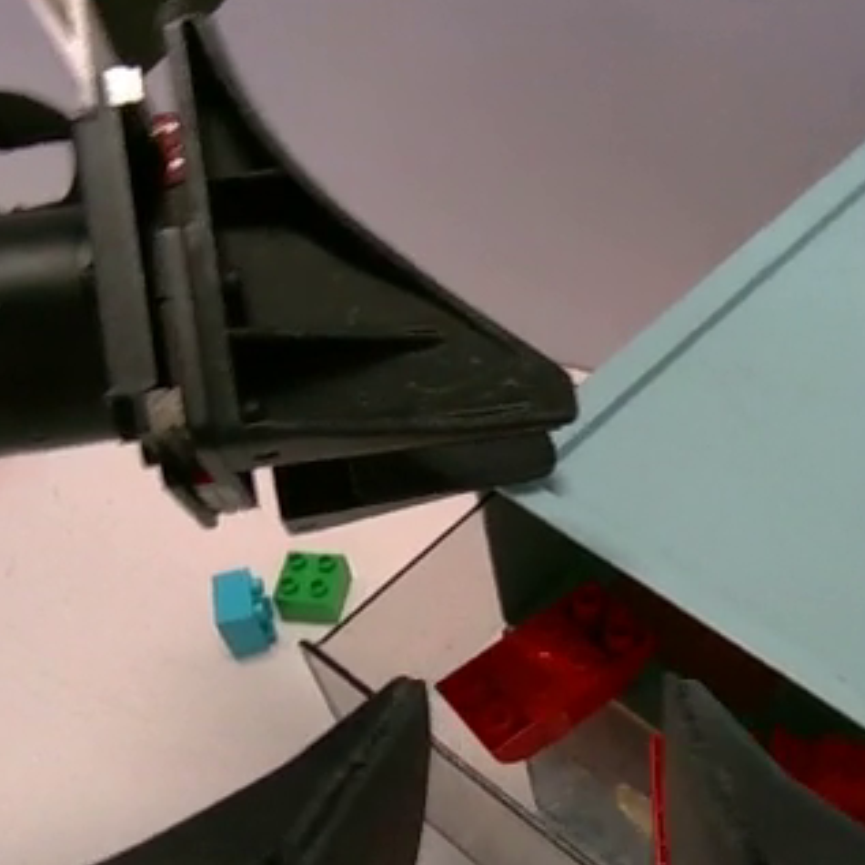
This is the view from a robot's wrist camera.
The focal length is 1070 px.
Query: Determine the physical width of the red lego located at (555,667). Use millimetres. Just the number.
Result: 37
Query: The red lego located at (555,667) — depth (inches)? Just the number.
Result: 13.2
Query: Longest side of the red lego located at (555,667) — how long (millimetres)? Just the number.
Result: 63
